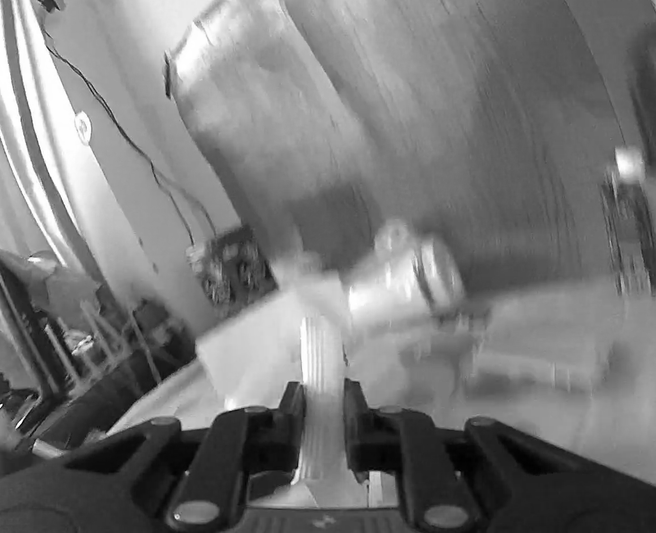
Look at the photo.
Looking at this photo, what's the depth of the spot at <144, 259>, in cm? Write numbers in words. Eighty-three centimetres
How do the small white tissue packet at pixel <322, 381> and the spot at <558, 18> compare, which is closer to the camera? The small white tissue packet at pixel <322, 381>
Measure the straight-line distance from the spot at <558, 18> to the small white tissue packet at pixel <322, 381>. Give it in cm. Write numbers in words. Forty-one centimetres
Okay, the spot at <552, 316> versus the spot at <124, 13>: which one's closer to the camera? The spot at <552, 316>
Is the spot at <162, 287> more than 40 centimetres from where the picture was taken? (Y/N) Y
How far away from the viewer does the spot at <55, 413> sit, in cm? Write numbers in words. Seventy-one centimetres
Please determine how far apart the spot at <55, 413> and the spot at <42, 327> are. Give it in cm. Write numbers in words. Nineteen centimetres
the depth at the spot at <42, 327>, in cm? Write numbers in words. Seventy-seven centimetres
